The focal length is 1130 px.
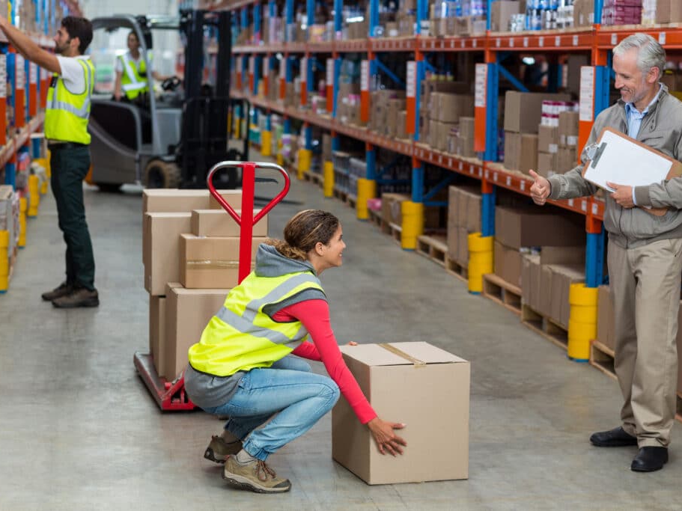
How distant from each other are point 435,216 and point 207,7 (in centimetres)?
2035

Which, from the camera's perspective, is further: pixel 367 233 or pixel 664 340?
pixel 367 233

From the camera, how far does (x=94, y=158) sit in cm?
1493

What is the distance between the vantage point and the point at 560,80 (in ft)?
38.4

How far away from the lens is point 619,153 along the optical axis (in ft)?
15.9

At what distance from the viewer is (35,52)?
735 cm

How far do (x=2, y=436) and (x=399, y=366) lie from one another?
199cm

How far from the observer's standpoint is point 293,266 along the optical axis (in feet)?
14.2

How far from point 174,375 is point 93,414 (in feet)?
1.45

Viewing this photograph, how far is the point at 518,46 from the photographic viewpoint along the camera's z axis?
8.16 metres

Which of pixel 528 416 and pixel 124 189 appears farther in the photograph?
pixel 124 189

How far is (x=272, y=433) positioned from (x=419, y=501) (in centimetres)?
64

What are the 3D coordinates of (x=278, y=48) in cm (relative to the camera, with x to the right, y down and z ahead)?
(-110, -366, 1993)

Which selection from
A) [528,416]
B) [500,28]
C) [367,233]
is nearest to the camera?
[528,416]

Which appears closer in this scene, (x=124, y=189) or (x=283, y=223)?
(x=283, y=223)

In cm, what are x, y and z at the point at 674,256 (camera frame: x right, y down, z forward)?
(141, 1, 476)

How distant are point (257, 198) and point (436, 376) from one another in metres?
9.80

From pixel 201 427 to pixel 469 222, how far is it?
4.37m

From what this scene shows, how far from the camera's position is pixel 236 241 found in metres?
5.61

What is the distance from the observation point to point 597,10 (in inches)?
266

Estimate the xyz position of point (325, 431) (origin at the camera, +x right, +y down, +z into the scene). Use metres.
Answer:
(-0.08, 0.84, 5.40)

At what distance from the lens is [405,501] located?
445 centimetres

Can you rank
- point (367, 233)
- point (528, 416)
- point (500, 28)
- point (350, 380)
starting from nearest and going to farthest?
1. point (350, 380)
2. point (528, 416)
3. point (500, 28)
4. point (367, 233)
